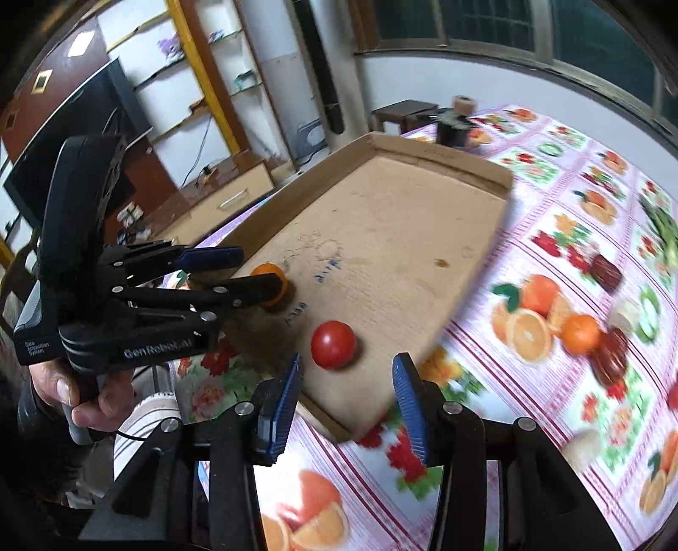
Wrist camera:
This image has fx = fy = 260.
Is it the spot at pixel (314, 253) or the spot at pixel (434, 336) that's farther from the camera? the spot at pixel (314, 253)
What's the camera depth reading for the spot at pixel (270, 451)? 7 cm
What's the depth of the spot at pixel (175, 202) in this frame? 151 cm
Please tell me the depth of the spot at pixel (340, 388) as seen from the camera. 17 cm
